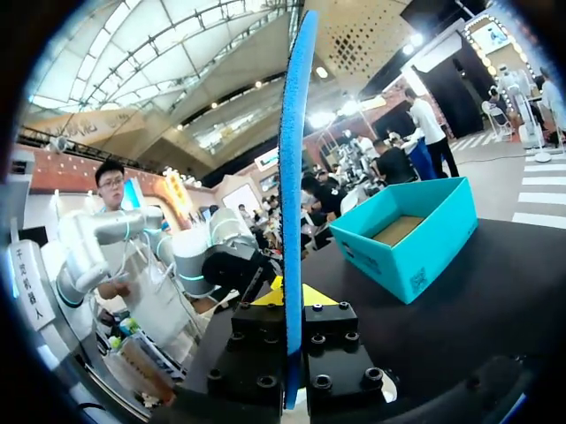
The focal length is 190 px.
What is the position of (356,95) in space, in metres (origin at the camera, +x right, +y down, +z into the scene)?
(2.059, -4.091, 5.052)

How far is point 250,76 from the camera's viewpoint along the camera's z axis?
4.619 meters

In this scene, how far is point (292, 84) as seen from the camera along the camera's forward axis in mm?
54

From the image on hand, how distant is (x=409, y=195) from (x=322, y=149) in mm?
6185

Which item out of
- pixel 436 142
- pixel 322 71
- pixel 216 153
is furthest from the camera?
pixel 216 153

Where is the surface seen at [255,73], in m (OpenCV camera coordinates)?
(-1.304, -4.639, 4.593)

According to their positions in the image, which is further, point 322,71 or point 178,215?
point 322,71

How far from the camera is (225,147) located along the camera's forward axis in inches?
257.11

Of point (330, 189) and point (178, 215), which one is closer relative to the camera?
point (330, 189)

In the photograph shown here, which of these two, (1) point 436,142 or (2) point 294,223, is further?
(1) point 436,142

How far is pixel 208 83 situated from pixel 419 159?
224.64 inches

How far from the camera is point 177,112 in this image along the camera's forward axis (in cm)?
418.1

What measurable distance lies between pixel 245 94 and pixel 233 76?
2.897ft

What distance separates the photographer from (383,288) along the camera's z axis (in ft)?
1.262

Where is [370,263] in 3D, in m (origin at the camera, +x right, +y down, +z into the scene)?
(0.176, 0.109, 0.406)

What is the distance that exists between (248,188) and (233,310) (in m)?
6.528

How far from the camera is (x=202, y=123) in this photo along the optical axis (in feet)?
16.988

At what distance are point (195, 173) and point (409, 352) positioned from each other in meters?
7.805

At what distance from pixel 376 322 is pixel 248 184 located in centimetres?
700.6

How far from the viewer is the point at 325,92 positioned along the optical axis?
5388 millimetres

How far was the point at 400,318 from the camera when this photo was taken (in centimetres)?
27.5

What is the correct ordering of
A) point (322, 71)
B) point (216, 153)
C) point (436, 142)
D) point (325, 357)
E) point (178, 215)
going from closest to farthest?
point (325, 357)
point (436, 142)
point (178, 215)
point (322, 71)
point (216, 153)

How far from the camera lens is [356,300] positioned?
15.81 inches
